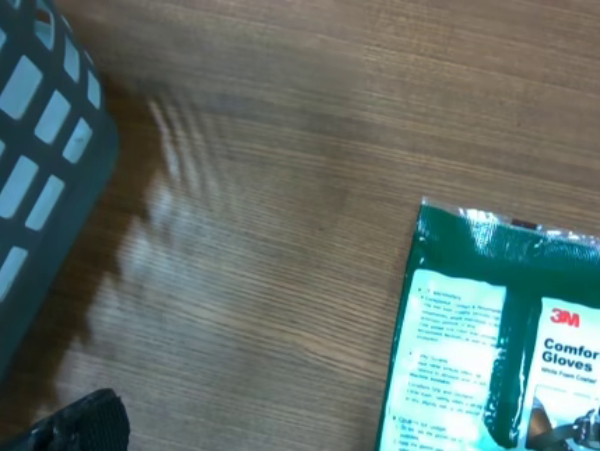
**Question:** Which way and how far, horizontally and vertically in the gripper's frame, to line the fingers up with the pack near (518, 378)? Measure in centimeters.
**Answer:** right by 8.0, down by 9.1

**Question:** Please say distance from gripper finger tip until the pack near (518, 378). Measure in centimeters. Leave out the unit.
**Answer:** 16.6

